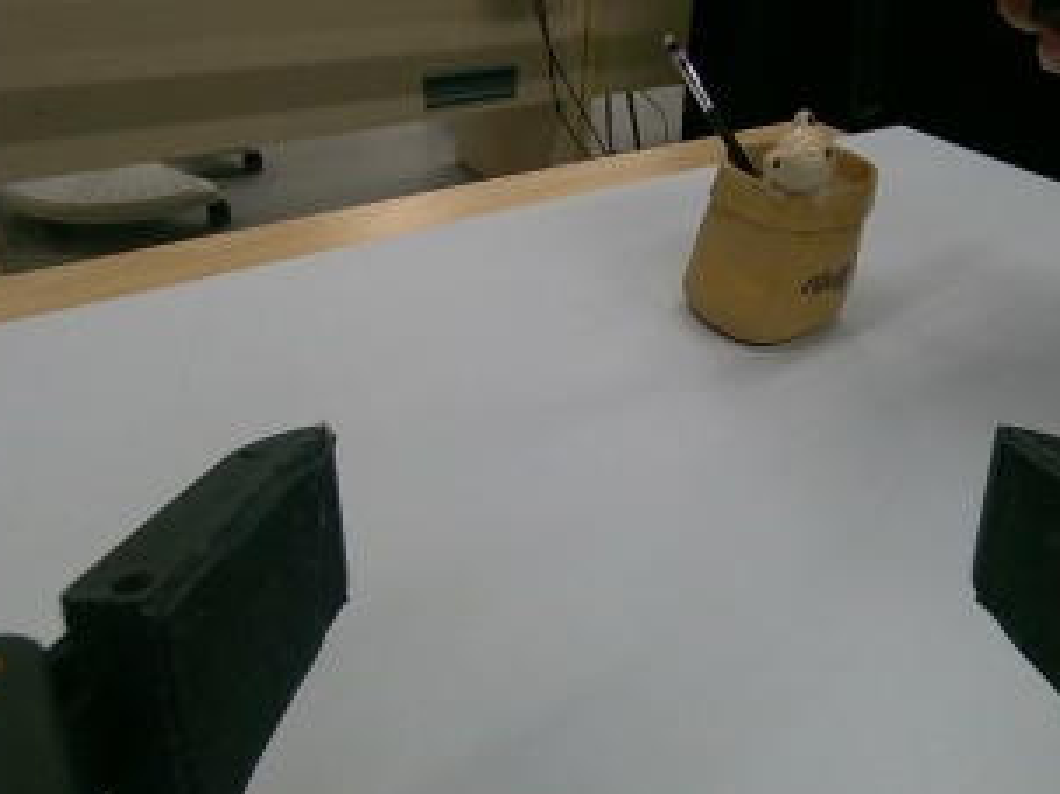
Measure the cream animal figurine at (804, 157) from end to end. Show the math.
True size ~ 3.0 cm
Edge pixels: (784, 186), (826, 126)
Apparent size = sqrt((826 - 784)**2 + (186 - 126)**2) = 73 px
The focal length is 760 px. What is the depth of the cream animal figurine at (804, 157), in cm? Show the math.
Distance from the camera = focal length * true size / apparent size = 760 * 3.0 / 73 = 31.2 cm
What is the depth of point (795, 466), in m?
0.30
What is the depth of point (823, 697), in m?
0.22
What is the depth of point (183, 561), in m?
0.07
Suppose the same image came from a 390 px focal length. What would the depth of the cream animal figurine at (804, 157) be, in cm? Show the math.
Distance from the camera = focal length * true size / apparent size = 390 * 3.0 / 73 = 16.0 cm
